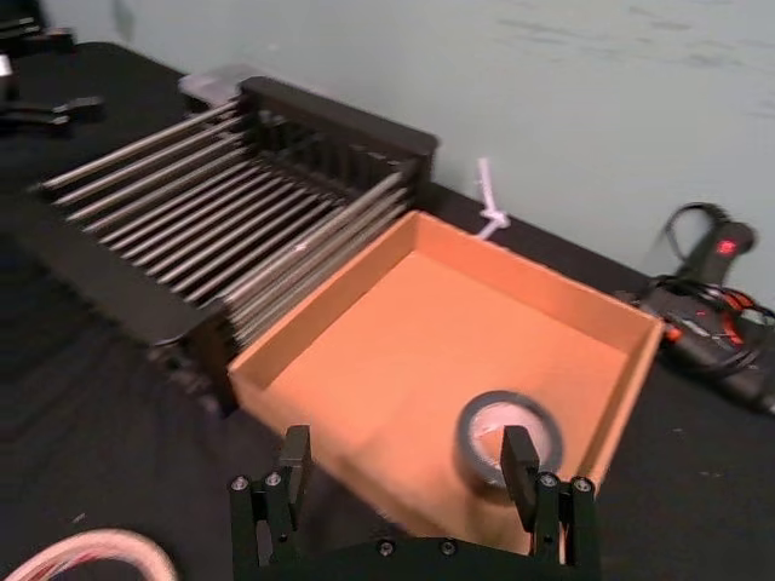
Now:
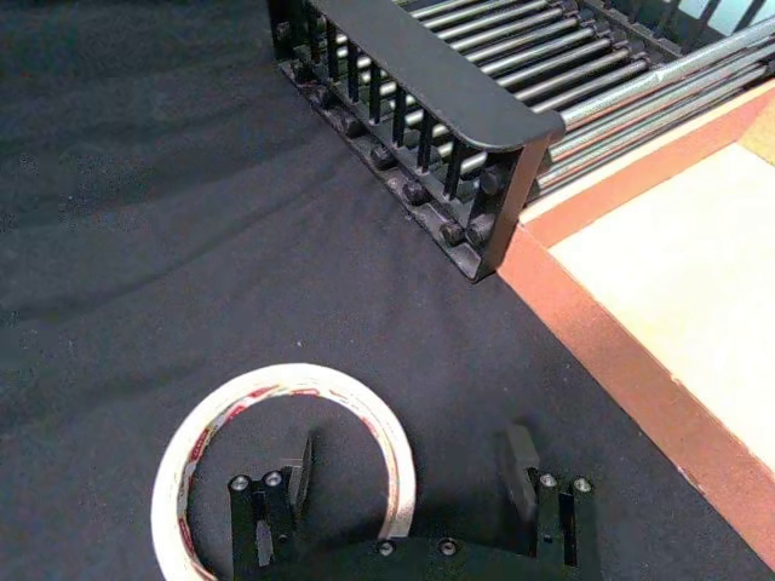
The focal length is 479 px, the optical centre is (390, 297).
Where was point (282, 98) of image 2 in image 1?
[52, 305]
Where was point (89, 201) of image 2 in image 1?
out of view
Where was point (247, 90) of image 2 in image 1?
[18, 305]
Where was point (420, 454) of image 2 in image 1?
[189, 571]
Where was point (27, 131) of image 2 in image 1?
out of view
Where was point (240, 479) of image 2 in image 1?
out of view
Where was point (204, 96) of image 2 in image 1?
out of view
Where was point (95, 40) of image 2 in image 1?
out of view
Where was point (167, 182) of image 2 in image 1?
out of view
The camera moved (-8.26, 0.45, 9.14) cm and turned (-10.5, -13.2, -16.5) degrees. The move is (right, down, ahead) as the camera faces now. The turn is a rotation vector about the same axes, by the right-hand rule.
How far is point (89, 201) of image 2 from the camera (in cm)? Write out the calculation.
Same point in image 1: out of view, so can't triangulate
Depth by eye ≈ 25.4 cm
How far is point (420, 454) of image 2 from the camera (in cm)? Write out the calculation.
Same point in image 1: (189, 571)
Lens distortion: small
Corrected for the turn = (189, 571) rotated by (10.5, 13.2, 16.5) degrees = (270, 407)
Disparity in x = 270 - 420 = -150 px
Pixels from centre = 270 - 390 = -120 px
Depth = (focal length × move right - pixels from centre × move ahead) / disparity = (479 × (-8.26) - (-120) × 9.14) / (-150) = (-3956.54 - (-1096.8)) / (-150) = -2859.74 / (-150) = 19.1 cm
